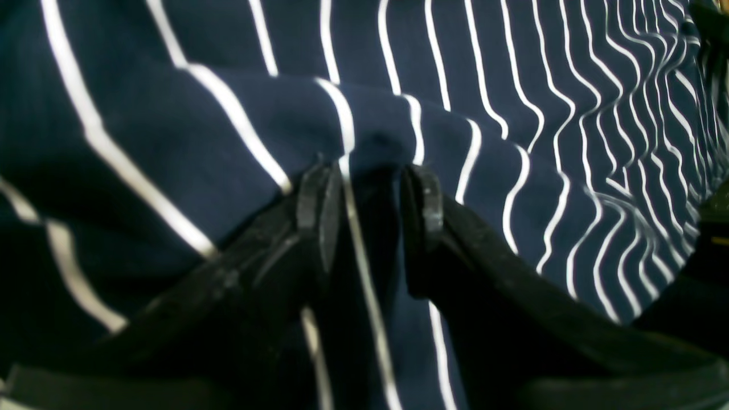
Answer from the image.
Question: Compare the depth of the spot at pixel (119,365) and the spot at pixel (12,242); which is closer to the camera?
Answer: spot at pixel (119,365)

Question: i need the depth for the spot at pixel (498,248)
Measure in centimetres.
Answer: 7.1

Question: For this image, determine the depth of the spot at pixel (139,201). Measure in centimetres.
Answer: 7.7

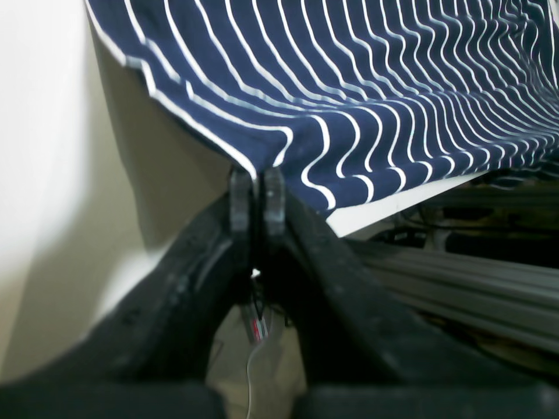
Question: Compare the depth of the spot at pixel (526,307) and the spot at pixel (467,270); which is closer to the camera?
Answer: spot at pixel (526,307)

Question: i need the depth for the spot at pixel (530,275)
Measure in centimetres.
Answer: 34.6

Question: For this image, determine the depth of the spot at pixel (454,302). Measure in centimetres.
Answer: 38.4

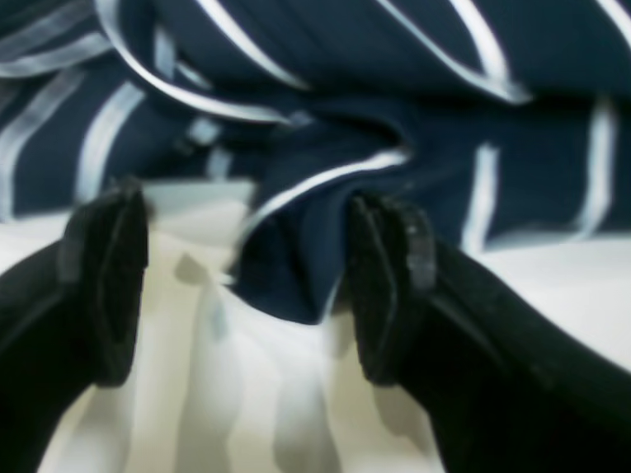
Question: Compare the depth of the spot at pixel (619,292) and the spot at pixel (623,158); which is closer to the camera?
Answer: spot at pixel (623,158)

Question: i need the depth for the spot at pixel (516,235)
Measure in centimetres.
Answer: 13.2

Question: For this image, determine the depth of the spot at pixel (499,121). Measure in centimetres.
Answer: 13.0

